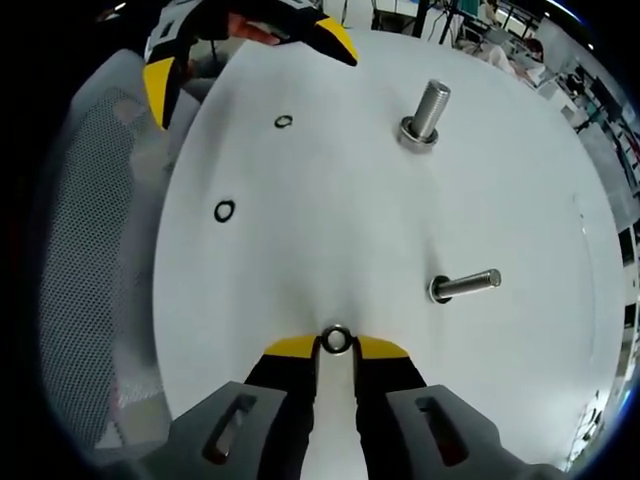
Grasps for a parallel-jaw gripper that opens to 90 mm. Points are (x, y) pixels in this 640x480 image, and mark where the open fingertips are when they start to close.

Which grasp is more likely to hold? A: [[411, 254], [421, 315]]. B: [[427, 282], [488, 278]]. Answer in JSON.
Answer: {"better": "B", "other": "misses"}

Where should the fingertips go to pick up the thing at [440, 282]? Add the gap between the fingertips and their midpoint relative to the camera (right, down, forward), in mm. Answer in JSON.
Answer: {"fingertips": [[432, 311], [485, 266]], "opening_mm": 47, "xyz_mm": [74, 23, 98]}

